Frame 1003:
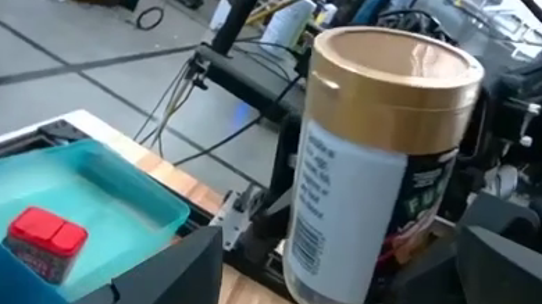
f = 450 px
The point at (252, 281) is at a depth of 689 mm.
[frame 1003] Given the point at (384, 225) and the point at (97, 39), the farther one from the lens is the point at (97, 39).
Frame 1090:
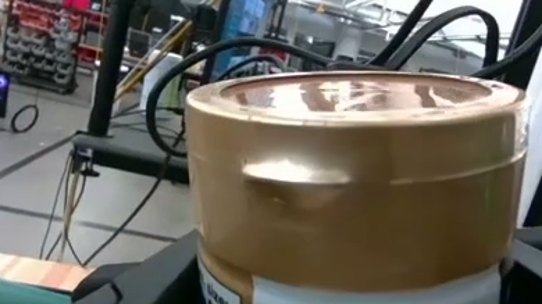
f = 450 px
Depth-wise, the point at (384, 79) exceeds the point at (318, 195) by 32 mm.
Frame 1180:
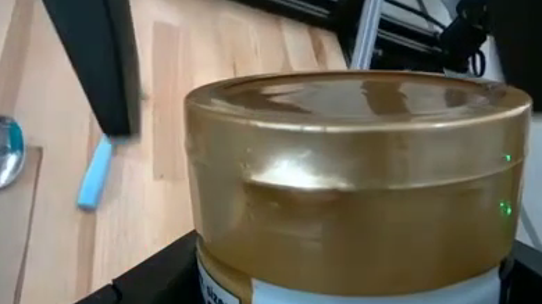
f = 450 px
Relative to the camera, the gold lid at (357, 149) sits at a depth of 53 mm.
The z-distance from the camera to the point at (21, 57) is 423 mm.
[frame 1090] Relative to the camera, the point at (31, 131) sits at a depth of 4190 mm.
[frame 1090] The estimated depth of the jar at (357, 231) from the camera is 56 mm.
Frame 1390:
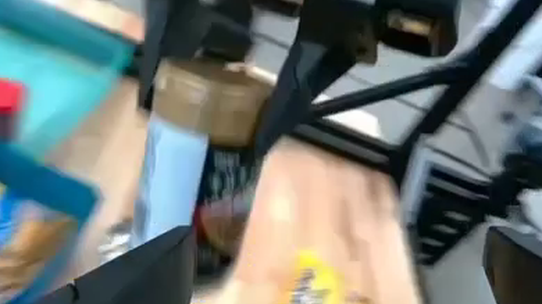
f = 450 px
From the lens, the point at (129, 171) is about 555 mm away.
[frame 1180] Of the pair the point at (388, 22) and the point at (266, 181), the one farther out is the point at (388, 22).
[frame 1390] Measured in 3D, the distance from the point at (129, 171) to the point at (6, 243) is 179 mm.
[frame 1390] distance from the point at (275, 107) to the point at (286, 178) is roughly 473 mm
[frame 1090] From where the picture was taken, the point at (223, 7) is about 852 mm away.
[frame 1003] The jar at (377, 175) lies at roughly 149 mm from the camera.
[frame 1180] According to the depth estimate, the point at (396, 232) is 57 mm from the camera.
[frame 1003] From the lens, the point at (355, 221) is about 158 mm away.
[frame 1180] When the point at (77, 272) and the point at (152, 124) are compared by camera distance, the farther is the point at (152, 124).
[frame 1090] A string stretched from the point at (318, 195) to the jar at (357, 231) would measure 7 mm.
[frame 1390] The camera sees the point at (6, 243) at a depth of 393 mm.
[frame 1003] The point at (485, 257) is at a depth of 89 mm.
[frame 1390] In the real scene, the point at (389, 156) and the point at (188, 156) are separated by 649 mm, point to point.
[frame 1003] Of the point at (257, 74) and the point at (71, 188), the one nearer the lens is the point at (71, 188).
